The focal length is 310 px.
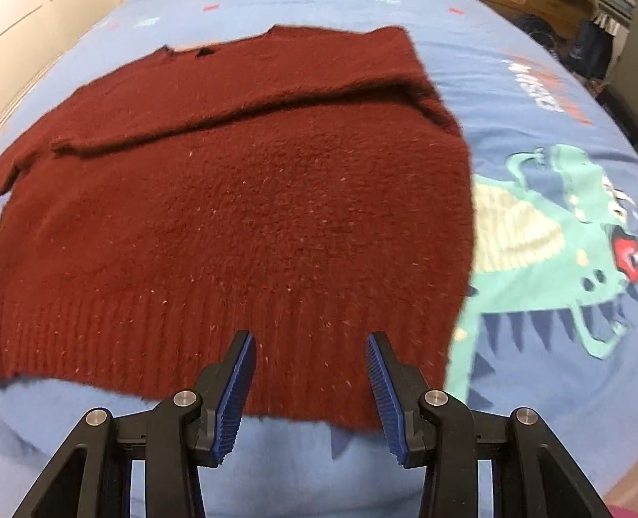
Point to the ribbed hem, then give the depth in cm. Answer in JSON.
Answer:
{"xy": [169, 331], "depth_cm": 17.3}

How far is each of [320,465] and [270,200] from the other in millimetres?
173

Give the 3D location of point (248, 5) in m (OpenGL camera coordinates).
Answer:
(-0.146, 0.533, -0.479)

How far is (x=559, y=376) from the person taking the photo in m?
0.160

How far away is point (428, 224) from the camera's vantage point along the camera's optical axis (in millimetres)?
193

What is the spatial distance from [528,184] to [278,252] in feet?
0.721

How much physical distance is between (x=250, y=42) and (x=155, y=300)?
32.9 cm

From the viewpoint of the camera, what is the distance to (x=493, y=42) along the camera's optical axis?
0.390m

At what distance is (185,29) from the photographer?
429 millimetres

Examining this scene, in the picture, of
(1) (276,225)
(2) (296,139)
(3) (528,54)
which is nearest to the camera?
(1) (276,225)

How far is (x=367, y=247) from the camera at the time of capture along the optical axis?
190 mm

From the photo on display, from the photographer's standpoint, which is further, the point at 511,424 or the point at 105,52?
the point at 105,52

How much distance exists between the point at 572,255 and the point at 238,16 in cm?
62.5

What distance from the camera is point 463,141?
8.47 inches

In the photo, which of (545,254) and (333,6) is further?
(333,6)

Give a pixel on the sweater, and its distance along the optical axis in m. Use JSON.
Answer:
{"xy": [239, 195], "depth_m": 0.208}

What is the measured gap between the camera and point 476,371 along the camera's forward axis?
16.9cm

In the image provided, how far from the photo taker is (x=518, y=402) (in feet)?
0.520

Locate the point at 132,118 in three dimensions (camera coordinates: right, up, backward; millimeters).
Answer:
(-202, 153, -268)
